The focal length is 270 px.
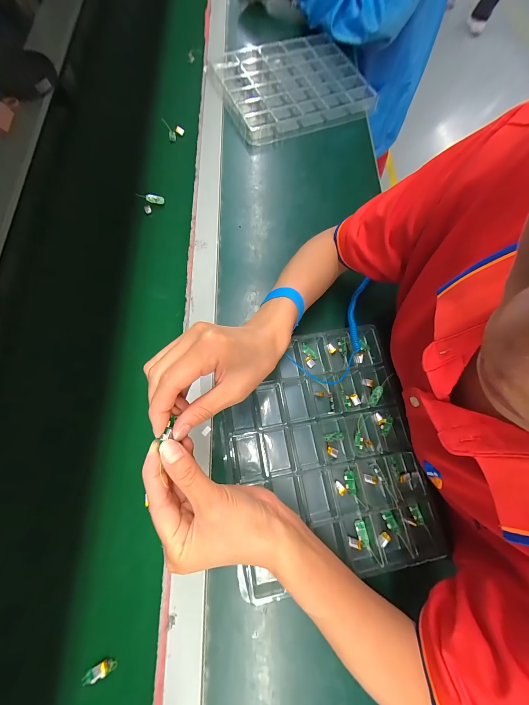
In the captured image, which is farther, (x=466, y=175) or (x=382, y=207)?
(x=382, y=207)

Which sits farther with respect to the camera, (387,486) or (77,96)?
(77,96)

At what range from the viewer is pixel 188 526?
193 mm

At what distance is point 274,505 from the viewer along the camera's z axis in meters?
0.218

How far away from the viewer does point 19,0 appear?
1.167 metres

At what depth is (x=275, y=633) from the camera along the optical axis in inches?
11.57

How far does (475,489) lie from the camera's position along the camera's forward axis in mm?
228

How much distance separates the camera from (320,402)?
37.6 centimetres

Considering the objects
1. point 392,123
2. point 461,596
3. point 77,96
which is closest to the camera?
point 461,596

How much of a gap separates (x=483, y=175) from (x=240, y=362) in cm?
23.4

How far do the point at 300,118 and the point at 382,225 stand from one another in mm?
400

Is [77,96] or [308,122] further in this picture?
[77,96]

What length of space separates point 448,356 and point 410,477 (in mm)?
204

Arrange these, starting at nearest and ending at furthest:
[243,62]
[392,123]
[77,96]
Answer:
[243,62]
[392,123]
[77,96]

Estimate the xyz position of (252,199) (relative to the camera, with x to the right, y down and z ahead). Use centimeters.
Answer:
(-2.1, -27.1, 47.4)

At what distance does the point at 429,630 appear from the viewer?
0.754 ft

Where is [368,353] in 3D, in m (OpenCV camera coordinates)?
(0.154, 0.002, 0.397)

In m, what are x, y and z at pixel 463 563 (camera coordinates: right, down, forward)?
(0.190, 0.201, 0.255)

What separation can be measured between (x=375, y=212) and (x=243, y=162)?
0.346 metres

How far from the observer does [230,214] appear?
45.6 cm

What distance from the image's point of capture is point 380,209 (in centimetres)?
28.9

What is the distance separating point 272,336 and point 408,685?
1.005 feet

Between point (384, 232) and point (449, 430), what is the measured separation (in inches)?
8.15
